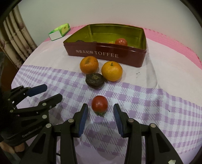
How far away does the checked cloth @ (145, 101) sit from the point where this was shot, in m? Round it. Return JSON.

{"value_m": 0.13}

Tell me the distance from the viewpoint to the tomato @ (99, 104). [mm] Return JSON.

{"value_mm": 111}

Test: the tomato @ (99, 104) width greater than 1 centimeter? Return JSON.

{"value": true}

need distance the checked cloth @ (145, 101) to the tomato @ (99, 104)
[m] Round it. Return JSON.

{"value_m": 0.09}

